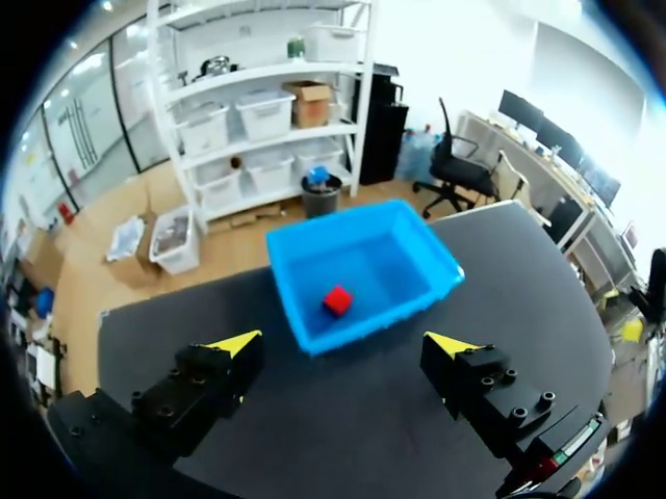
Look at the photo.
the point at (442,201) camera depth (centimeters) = 171.5
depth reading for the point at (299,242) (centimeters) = 31.5
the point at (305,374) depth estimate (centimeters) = 24.1
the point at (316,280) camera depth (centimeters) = 32.4
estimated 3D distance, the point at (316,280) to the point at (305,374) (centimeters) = 13.9
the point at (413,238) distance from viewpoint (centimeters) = 34.5
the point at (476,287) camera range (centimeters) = 33.8
